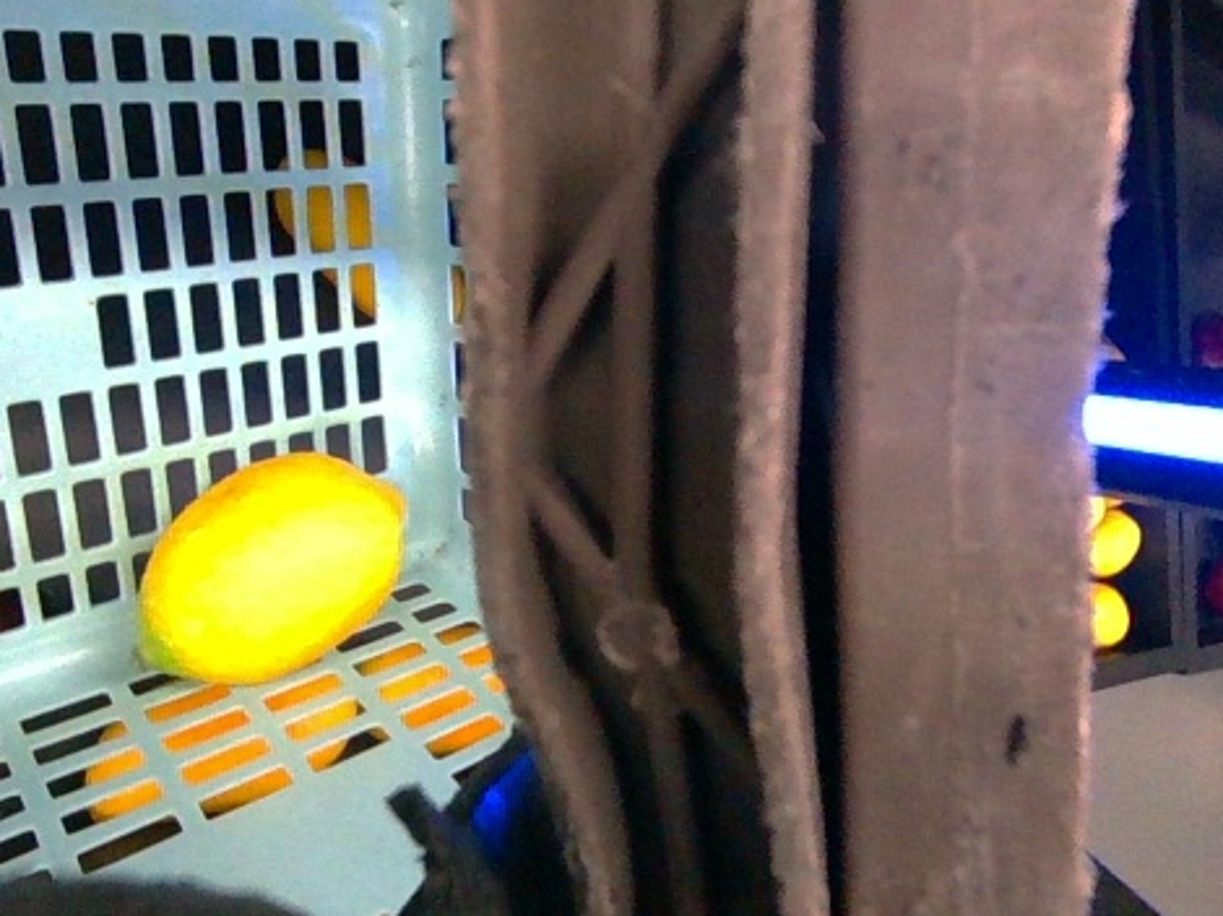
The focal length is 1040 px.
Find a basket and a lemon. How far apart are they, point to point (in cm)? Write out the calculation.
Basket: at (102, 6), depth ~ 26.8 cm
Lemon: at (277, 565), depth ~ 30.1 cm
Gap across the image ~ 15.5 cm
Depth gap = 30.1 - 26.8 = 3.3 cm
Total distance = sqrt(gap across the image**2 + depth gap**2) = sqrt(15.5**2 + 3.3**2) = 15.8 cm
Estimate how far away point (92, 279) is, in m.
0.297
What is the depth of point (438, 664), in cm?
31.4
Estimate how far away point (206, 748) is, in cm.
28.2
